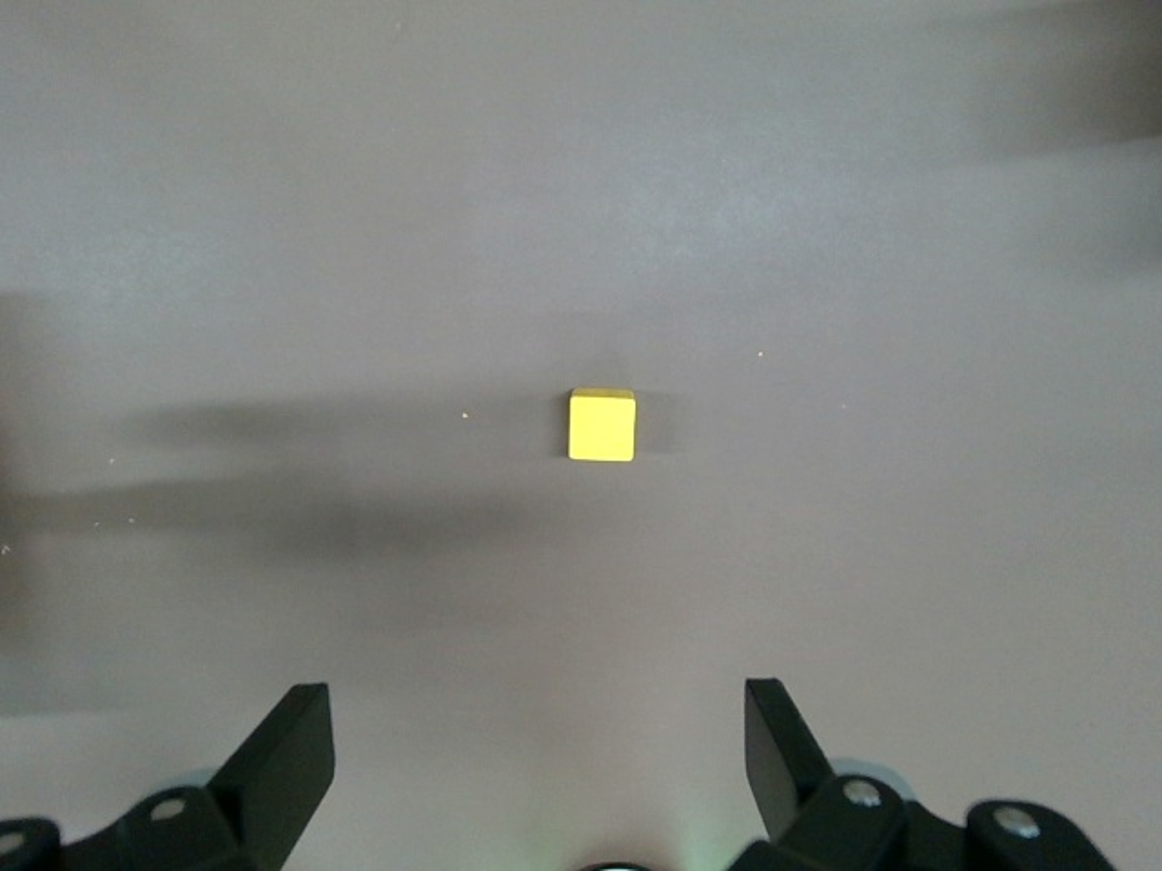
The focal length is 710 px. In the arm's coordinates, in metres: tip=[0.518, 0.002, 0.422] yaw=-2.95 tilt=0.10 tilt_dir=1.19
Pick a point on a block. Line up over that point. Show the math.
Block: at (600, 427)
Spot straight below the gripper: (592, 418)
Gap right in the picture ≈ 0.006 m
Gap up in the picture ≈ -0.007 m
Picture right, in the arm's axes = (cos(yaw), sin(yaw)) = (cos(-2.95), sin(-2.95)) = (-0.982, -0.190)
Picture up, in the arm's axes = (-sin(yaw), cos(yaw)) = (0.190, -0.982)
Move = gap right × picture right + gap up × picture up = 0.006 × (-0.982, -0.190) + (-0.007) × (0.190, -0.982) = (-0.007, 0.006) m
New position = tip + move = (0.518, 0.002) + (-0.007, 0.006) = (0.511, 0.008) m
Length of the move = √((-0.007)² + 0.006²) = 0.009 m
Already lined up (within 0.02 m)? 0.009 < 0.02, so yes
